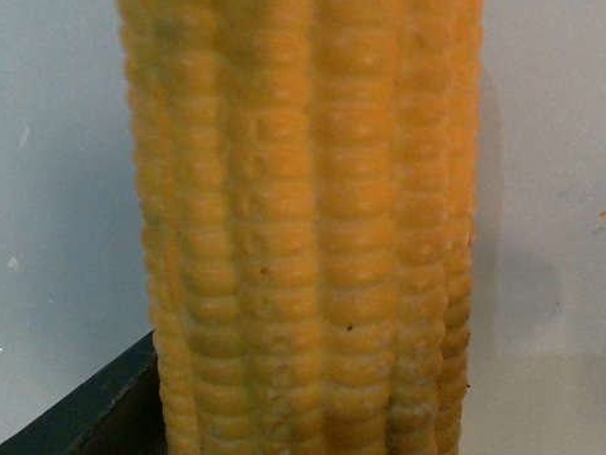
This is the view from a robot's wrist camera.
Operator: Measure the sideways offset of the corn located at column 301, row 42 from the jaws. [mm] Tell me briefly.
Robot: Close to 15 mm left.
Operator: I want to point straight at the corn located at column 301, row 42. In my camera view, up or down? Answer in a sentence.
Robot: That's a move up.
